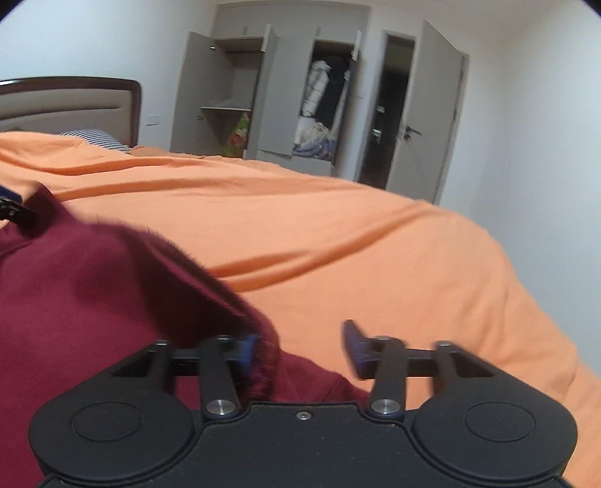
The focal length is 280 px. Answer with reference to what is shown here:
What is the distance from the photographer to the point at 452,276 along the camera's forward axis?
0.346m

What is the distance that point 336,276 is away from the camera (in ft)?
1.005

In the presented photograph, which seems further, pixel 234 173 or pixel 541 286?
pixel 541 286

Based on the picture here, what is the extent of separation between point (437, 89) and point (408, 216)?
2235mm

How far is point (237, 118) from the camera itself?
3.281m

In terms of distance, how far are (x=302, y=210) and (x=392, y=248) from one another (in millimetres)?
189

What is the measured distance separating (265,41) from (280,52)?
0.373 meters

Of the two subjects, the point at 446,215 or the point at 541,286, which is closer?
the point at 446,215

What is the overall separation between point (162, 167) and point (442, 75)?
2.516 metres

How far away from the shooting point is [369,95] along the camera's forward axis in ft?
7.848

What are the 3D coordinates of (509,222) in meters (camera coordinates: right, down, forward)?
(1.620, -0.298, 1.775)

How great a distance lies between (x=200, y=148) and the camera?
314.2 cm

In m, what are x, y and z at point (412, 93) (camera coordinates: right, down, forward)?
(0.836, -1.309, 1.794)

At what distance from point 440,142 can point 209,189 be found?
2.544 meters

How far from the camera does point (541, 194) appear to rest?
4.478 ft

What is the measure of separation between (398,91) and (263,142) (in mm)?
1558

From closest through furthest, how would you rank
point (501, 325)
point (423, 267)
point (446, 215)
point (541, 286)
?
point (501, 325)
point (423, 267)
point (446, 215)
point (541, 286)

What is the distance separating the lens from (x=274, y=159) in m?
2.847

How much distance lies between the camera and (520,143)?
1.638 m

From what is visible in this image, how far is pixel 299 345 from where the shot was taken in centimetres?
20.4

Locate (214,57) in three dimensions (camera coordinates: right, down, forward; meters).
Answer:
(-1.133, -2.508, 2.647)

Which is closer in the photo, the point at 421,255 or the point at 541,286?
the point at 421,255

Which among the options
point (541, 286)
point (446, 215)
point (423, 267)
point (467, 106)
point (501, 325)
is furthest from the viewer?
point (467, 106)
